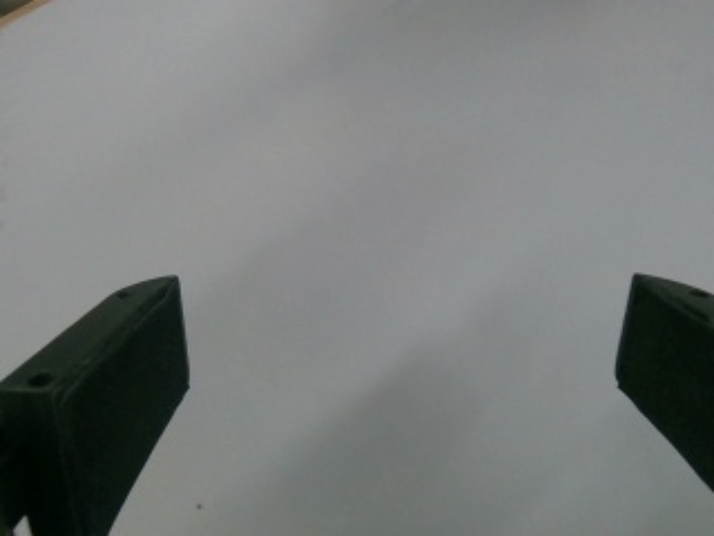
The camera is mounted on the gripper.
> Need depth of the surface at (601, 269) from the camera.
Roughly 154 mm.
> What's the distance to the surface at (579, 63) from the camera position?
Roughly 201 mm.
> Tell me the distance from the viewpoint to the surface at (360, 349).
Roughly 154 mm.
